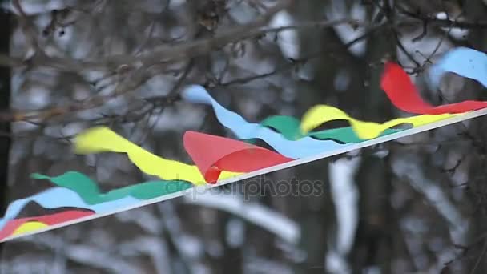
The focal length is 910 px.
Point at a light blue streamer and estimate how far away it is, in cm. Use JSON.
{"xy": [258, 130], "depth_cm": 134.0}
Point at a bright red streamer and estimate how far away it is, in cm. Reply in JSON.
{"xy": [227, 155], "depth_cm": 131.8}
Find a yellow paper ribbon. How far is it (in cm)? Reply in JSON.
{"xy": [140, 155], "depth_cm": 137.1}
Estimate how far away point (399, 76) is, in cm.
130.1
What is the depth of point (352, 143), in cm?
132.7
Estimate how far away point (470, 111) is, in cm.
131.4
